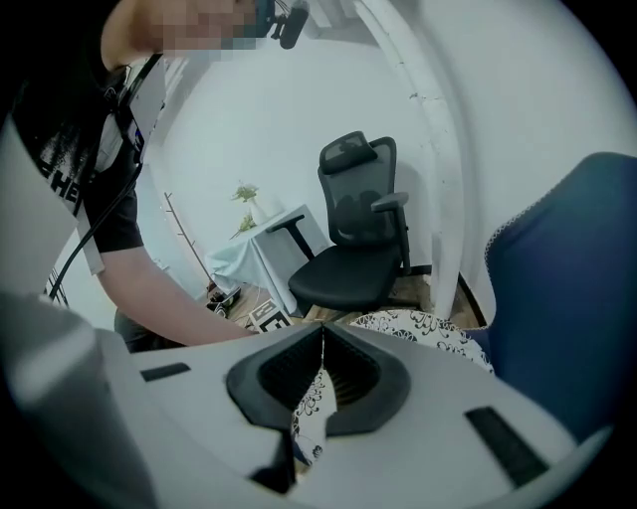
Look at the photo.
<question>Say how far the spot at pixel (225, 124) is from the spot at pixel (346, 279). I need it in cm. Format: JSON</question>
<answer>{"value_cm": 174.0}</answer>
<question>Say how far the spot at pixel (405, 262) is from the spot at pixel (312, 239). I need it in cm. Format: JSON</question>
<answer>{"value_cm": 70.8}</answer>
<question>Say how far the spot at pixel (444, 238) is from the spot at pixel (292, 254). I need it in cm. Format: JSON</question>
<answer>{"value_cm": 75.4}</answer>
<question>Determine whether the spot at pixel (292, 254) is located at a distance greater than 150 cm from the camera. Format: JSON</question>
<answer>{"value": false}</answer>
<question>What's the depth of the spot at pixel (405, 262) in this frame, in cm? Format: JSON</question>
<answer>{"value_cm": 57.8}</answer>
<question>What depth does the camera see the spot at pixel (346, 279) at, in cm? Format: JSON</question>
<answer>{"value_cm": 64.2}</answer>
